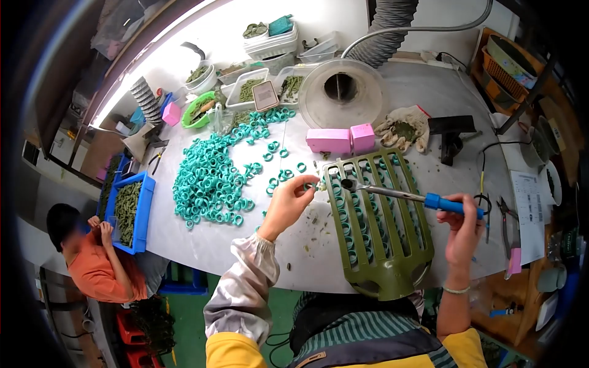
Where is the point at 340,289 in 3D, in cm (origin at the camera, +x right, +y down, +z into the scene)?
(8.6, 22.2, 39.1)

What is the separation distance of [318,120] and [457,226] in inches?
16.00

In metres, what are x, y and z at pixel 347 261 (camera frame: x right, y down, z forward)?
(0.090, 0.142, 0.366)

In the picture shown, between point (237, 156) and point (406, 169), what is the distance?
1.655 ft

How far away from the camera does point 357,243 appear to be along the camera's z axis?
1.224ft

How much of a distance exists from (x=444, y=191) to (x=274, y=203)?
423mm

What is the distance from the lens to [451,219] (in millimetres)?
248

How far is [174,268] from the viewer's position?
1.37 metres

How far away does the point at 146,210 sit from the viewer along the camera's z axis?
62.5cm

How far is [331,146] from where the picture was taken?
493 mm

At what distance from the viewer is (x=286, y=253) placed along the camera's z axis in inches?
17.59

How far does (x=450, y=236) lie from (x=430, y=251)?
0.07 m

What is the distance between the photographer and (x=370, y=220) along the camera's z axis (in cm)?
38.3

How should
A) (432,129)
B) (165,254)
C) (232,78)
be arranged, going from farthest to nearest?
(232,78) > (165,254) > (432,129)

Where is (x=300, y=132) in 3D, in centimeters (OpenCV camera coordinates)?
(-0.9, -17.9, 54.3)

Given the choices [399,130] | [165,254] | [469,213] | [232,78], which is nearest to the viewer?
[469,213]

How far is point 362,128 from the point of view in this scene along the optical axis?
1.395ft

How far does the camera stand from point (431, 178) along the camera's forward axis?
414 mm

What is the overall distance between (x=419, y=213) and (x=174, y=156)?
934 millimetres

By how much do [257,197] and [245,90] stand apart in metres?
0.49

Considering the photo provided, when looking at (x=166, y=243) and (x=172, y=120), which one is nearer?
(x=166, y=243)

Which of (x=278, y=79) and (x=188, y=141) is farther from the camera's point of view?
(x=188, y=141)

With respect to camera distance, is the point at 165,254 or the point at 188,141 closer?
the point at 165,254
